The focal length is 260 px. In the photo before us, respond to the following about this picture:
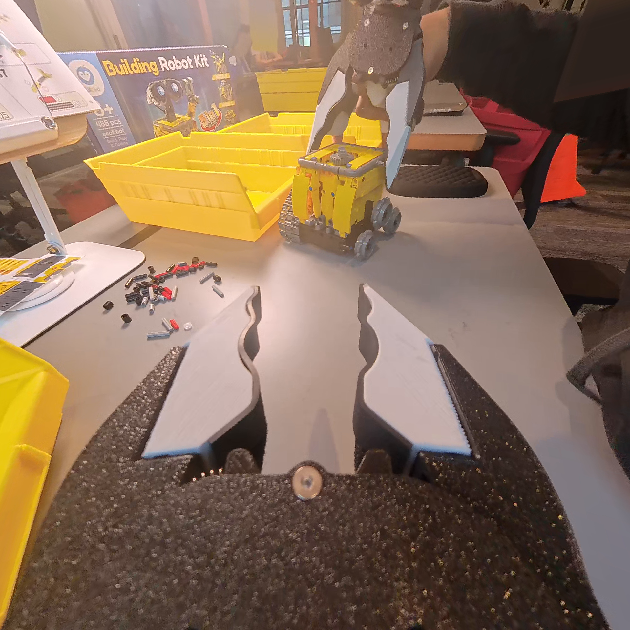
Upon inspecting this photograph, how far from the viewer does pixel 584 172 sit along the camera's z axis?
2.451 metres

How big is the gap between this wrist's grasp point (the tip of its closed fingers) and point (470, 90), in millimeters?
376

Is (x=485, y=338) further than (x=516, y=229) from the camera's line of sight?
No

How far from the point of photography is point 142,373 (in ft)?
0.810

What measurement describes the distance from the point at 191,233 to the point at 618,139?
1.932 feet

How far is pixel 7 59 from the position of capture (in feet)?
0.894

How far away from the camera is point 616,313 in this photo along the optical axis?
239 millimetres

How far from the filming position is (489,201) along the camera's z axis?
0.471 meters

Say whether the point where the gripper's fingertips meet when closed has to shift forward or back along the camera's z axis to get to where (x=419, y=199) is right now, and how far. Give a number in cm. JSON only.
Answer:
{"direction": "forward", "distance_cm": 33.9}

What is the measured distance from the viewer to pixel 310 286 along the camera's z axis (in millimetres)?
325

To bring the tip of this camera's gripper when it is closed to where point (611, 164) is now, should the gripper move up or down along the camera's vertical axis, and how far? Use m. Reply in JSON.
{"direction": "up", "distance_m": 1.426}

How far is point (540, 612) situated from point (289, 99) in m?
1.150

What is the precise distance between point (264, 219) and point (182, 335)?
0.206 metres

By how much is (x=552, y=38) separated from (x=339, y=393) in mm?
437

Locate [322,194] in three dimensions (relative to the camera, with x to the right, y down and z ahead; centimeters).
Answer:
(0.9, -14.9, 32.6)

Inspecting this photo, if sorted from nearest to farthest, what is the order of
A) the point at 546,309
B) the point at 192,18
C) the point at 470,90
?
1. the point at 546,309
2. the point at 470,90
3. the point at 192,18

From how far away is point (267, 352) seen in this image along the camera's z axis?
0.842ft

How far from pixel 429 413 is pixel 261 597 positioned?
0.052 meters

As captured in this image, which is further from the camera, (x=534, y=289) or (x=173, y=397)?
(x=534, y=289)

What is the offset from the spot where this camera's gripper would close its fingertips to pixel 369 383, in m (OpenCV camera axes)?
(0.016, 0.035, -0.074)

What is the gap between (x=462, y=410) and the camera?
0.071 m

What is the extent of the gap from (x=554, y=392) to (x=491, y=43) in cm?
37.1

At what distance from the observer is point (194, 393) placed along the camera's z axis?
75 mm

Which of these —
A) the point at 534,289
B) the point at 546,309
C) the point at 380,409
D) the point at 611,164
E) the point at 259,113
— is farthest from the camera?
the point at 611,164

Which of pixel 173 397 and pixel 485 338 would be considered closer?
pixel 173 397

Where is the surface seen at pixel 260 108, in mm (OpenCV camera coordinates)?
(-187, -713, 910)

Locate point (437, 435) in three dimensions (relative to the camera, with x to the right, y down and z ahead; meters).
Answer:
(0.030, 0.030, 0.065)
